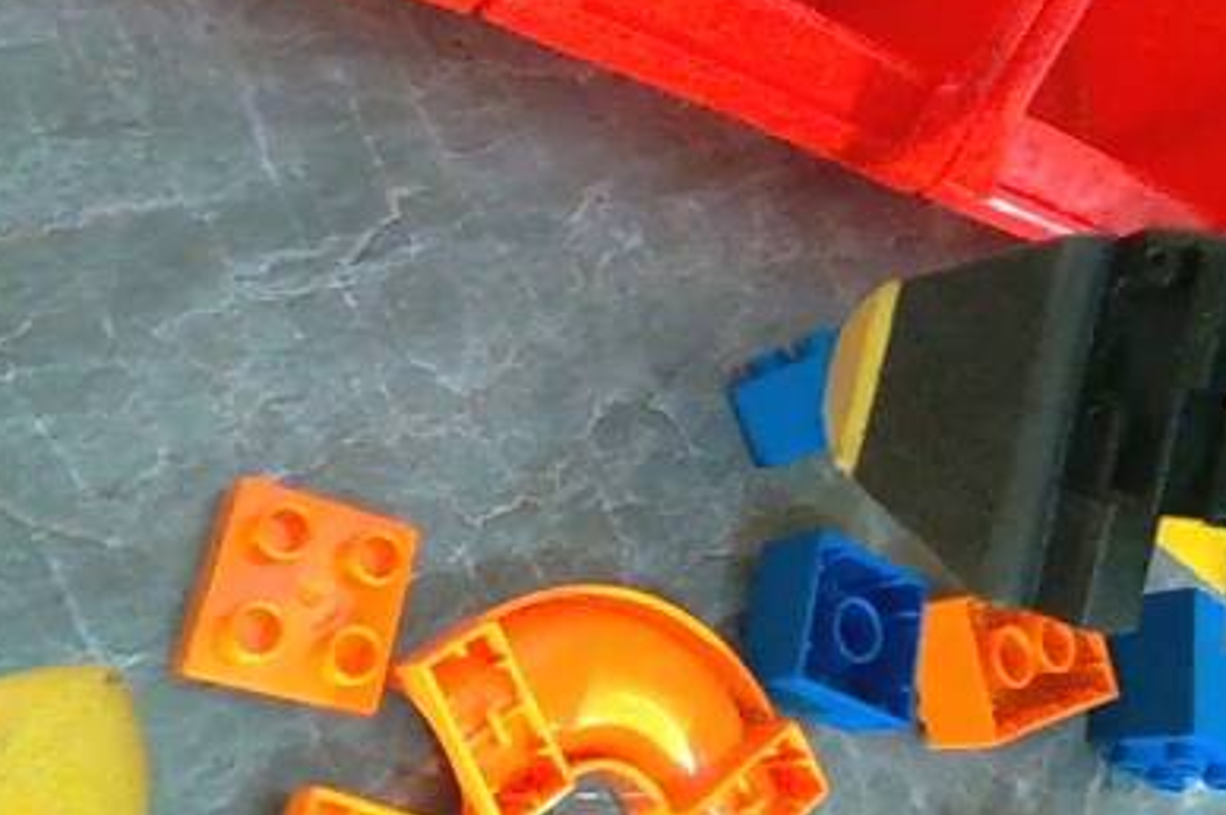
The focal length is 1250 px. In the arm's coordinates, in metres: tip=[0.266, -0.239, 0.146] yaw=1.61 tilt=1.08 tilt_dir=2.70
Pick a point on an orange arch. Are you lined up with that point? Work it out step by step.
Orange arch: at (614, 721)
Going straight down, the gripper lands at: (171, 796)
Error right in the picture: about 0.072 m
Error up in the picture: about 0.014 m
Picture right, in the arm's axes = (cos(yaw), sin(yaw)) = (cos(1.61), sin(1.61)) = (-0.039, 0.999)
Picture up, in the arm's axes = (-sin(yaw), cos(yaw)) = (-0.999, -0.039)
Move = error right * picture right + error up * picture up = 0.072 * (-0.039, 0.999) + 0.014 * (-0.999, -0.039) = (-0.017, 0.071) m
New position = tip + move = (0.266, -0.239) + (-0.017, 0.071) = (0.249, -0.168) m
Distance to move = sqrt((-0.017)^2 + 0.071^2) = 0.073 m
Lined up (within 0.02 m)? 0.073 >= 0.02, so no
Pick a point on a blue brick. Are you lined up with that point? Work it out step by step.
Blue brick: at (835, 627)
Going straight down, the gripper lands at: (171, 796)
Error right in the picture: about 0.117 m
Error up in the picture: about 0.034 m
Picture right, in the arm's axes = (cos(yaw), sin(yaw)) = (cos(1.61), sin(1.61)) = (-0.039, 0.999)
Picture up, in the arm's axes = (-sin(yaw), cos(yaw)) = (-0.999, -0.039)
Move = error right * picture right + error up * picture up = 0.117 * (-0.039, 0.999) + 0.034 * (-0.999, -0.039) = (-0.039, 0.116) m
New position = tip + move = (0.266, -0.239) + (-0.039, 0.116) = (0.227, -0.123) m
Distance to move = sqrt((-0.039)^2 + 0.116^2) = 0.122 m
Lined up (within 0.02 m)? 0.122 >= 0.02, so no
